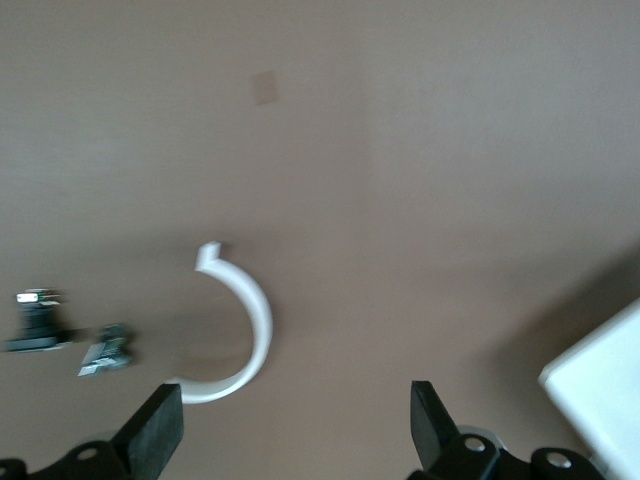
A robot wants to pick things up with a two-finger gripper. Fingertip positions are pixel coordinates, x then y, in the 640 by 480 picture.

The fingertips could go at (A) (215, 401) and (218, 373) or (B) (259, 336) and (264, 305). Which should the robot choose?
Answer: A

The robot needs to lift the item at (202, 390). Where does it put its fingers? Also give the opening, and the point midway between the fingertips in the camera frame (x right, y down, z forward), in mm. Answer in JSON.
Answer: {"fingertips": [[246, 329], [279, 333]], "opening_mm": 38, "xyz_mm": [-67, 97, 431]}

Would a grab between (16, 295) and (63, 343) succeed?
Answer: No

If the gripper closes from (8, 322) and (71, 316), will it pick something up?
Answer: Yes

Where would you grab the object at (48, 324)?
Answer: [[17, 288], [67, 352]]

